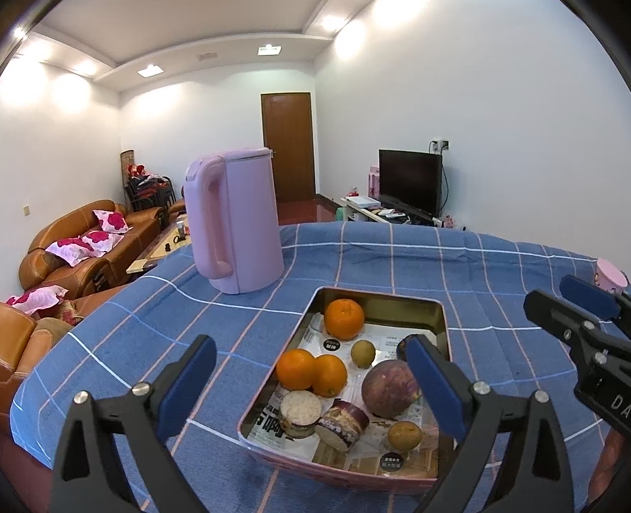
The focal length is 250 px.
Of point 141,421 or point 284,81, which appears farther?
point 284,81

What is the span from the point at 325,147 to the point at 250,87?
5.777 ft

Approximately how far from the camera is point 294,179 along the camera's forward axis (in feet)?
14.000

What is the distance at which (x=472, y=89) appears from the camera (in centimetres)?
103.2

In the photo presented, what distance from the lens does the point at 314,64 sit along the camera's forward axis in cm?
343.7

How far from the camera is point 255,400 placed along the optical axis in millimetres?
150

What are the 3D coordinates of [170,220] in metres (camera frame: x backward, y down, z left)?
(-2.847, -0.503, 1.942)

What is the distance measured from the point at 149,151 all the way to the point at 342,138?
3.210m

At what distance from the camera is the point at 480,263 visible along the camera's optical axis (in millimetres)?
366

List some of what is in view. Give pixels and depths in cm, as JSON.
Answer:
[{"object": "pink rectangular tin", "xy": [397, 305], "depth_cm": 26.7}, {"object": "large purple fruit", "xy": [391, 389], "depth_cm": 15.9}, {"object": "tall pink kettle", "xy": [237, 223], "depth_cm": 32.8}]

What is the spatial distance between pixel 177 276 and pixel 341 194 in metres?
3.292

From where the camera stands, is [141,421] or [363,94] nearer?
[141,421]

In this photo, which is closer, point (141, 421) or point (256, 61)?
point (141, 421)

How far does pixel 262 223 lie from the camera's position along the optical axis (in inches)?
14.04

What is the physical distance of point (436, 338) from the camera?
0.246 m

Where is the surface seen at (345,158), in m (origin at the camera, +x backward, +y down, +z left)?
(-3.129, -1.339, -0.405)

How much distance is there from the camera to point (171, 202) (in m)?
3.473

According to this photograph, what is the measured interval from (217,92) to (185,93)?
0.564 m
